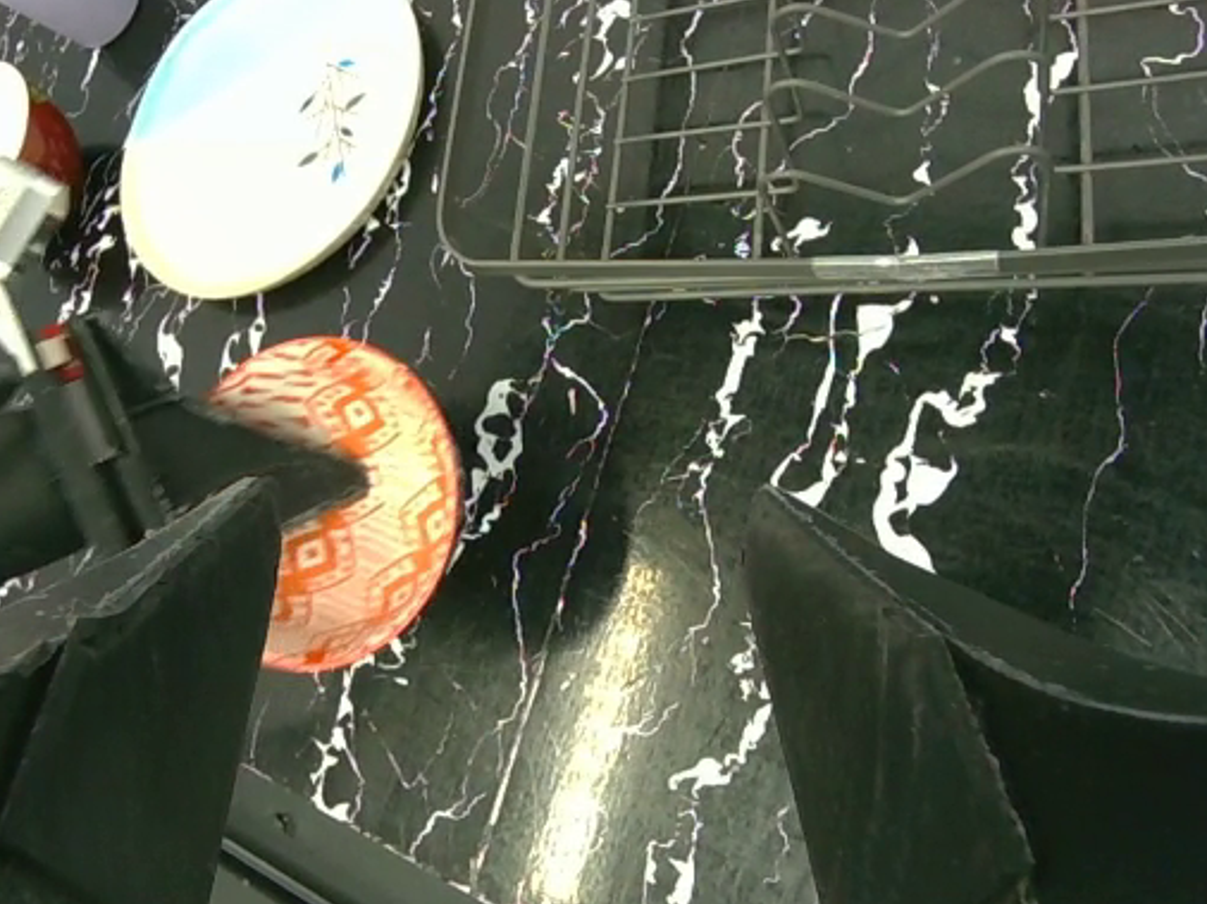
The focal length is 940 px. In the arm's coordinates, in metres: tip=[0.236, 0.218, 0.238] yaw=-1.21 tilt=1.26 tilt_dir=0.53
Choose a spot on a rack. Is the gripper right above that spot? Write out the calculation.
Rack: pixel (855, 36)
Going straight down, the gripper lands at: (798, 624)
Error right in the image ≈ 0.052 m
Error up in the image ≈ 0.233 m
Image right, in the arm's axes = (cos(yaw), sin(yaw)) = (cos(-1.21), sin(-1.21)) = (0.353, -0.936)
Image up, in the arm's axes = (-sin(yaw), cos(yaw)) = (0.936, 0.353)
Move = error right · image right + error up · image up = 0.052 · (0.353, -0.936) + 0.233 · (0.936, 0.353) = (0.236, 0.034) m
Goal = tip + move = (0.236, 0.218) + (0.236, 0.034) = (0.472, 0.252) m
Length of the move = √(0.236² + 0.034²) = 0.238 m
Lined up (within 0.02 m)? 0.238 ≥ 0.02, so no
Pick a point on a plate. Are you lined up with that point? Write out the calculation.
Plate: pixel (277, 113)
Going straight down, the gripper lands at: (798, 624)
Error right in the image ≈ -0.247 m
Error up in the image ≈ 0.290 m
Image right, in the arm's axes = (cos(yaw), sin(yaw)) = (cos(-1.21), sin(-1.21)) = (0.353, -0.936)
Image up, in the arm's axes = (-sin(yaw), cos(yaw)) = (0.936, 0.353)
Move = error right · image right + error up · image up = -0.247 · (0.353, -0.936) + 0.290 · (0.936, 0.353) = (0.184, 0.334) m
Goal = tip + move = (0.236, 0.218) + (0.184, 0.334) = (0.420, 0.552) m
Length of the move = √(0.184² + 0.334²) = 0.381 m
Lined up (within 0.02 m)? 0.381 ≥ 0.02, so no
